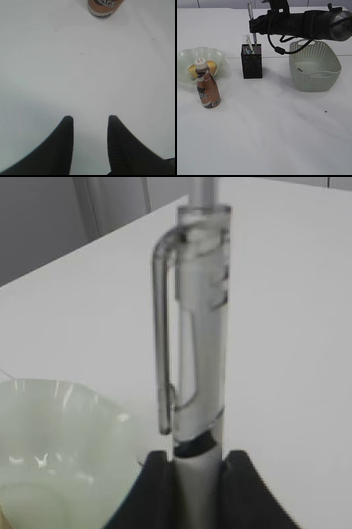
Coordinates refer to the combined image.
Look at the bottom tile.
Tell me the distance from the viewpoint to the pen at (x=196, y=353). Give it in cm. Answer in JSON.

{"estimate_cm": 9.7}

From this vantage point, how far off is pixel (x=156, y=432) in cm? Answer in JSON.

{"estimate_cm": 43.1}

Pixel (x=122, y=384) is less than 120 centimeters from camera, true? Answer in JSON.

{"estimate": true}

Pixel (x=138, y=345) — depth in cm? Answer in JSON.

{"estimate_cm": 54.7}

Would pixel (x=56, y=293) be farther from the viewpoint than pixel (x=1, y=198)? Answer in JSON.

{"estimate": false}

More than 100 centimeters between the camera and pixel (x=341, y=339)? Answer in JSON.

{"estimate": false}

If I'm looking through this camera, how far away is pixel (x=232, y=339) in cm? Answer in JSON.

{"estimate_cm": 53.0}

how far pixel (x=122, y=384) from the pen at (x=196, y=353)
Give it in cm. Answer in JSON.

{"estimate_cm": 40.2}

